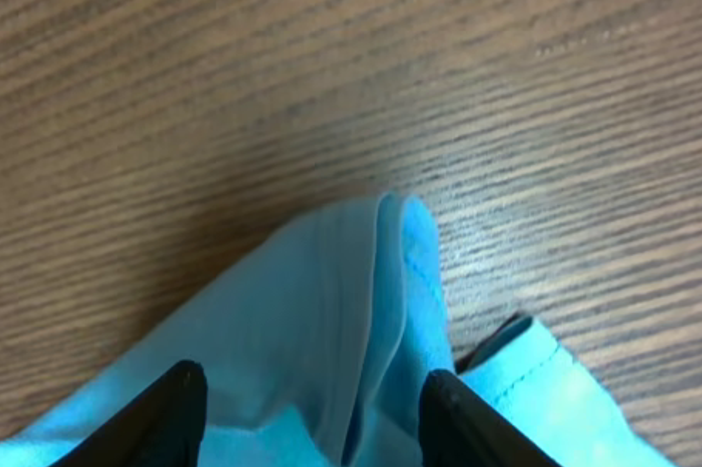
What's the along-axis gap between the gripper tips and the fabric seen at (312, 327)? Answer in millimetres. 24 millimetres
